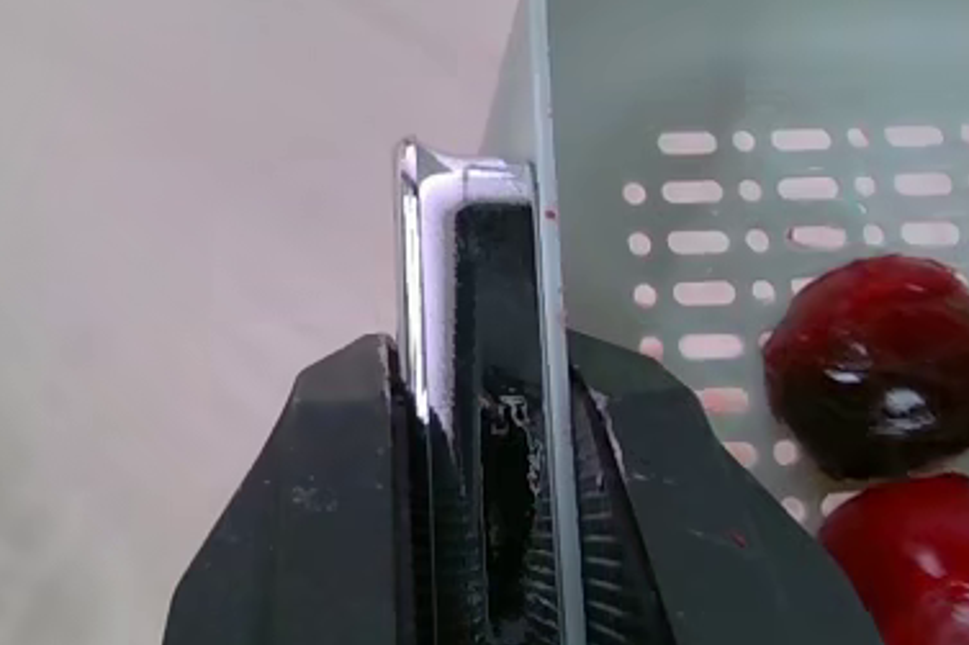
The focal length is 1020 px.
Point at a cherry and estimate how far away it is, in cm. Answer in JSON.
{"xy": [885, 361], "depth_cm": 12.6}
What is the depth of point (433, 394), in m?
0.08
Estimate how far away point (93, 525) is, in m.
0.23
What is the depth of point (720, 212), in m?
0.15
